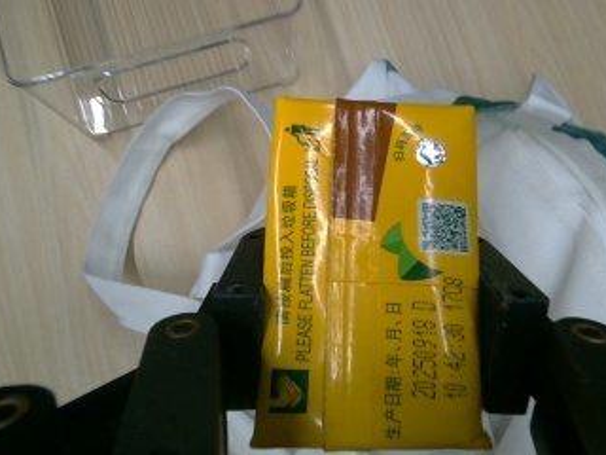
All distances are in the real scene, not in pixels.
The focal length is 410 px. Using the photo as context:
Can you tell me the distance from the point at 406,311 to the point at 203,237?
0.21 metres

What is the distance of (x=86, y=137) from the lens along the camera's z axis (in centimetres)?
28.0

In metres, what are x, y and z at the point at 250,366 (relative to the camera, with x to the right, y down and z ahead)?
(-0.009, 0.025, 0.075)

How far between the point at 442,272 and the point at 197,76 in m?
0.26

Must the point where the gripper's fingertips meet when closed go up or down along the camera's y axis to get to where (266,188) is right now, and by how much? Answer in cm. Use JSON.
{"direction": "up", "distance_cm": 3.3}

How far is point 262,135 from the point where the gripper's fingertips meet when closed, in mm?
192

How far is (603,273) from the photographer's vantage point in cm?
21.8

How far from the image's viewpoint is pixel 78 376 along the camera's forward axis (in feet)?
0.84

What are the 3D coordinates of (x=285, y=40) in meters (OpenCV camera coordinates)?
(-0.013, -0.135, 0.296)

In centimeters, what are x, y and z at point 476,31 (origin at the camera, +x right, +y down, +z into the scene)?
(12.9, -14.6, 30.1)

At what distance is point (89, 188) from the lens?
0.27 m

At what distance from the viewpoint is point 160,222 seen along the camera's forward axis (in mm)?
273

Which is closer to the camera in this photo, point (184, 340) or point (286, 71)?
point (184, 340)

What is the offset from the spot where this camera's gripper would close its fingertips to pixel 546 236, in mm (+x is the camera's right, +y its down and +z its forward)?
(133, -3, 129)

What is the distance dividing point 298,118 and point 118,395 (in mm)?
58

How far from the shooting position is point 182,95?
0.839 feet

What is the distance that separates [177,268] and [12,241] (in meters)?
0.11

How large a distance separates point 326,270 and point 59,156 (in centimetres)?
26.5

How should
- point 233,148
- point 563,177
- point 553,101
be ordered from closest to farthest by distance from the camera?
1. point 553,101
2. point 563,177
3. point 233,148

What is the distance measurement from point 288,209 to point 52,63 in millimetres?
291

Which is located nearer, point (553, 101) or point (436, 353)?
point (436, 353)

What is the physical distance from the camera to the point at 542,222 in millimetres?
241

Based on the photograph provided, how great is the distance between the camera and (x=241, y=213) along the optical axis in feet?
0.90

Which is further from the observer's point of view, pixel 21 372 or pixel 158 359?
pixel 21 372

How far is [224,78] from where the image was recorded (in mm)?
291

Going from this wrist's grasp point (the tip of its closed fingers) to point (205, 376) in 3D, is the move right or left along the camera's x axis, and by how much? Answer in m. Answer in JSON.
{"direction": "left", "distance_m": 0.027}

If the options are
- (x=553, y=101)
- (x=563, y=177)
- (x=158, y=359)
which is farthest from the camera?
(x=563, y=177)
